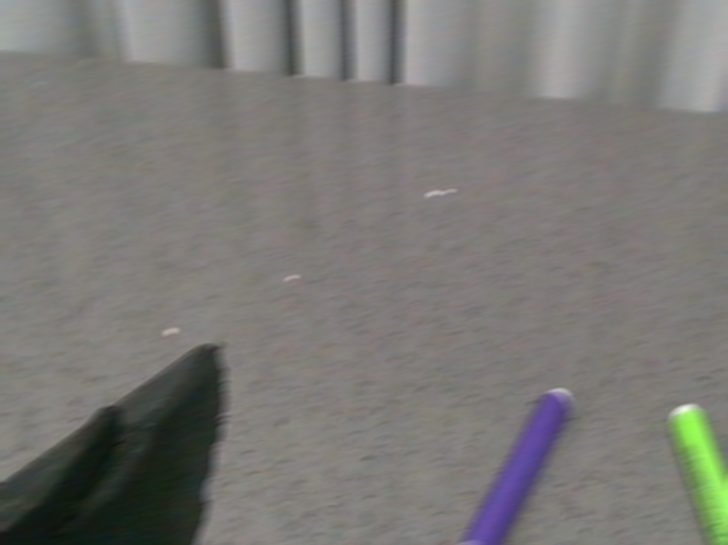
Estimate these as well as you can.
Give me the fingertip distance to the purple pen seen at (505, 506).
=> Right now, the purple pen seen at (505, 506) is 9.5 inches from the gripper tips.
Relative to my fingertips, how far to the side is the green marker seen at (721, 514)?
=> Compared with the fingertips, the green marker seen at (721, 514) sits off to the side by 4.2 inches to the right.
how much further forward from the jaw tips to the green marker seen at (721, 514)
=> The remaining forward travel before the fingers are even with the green marker seen at (721, 514) is 5.4 inches.
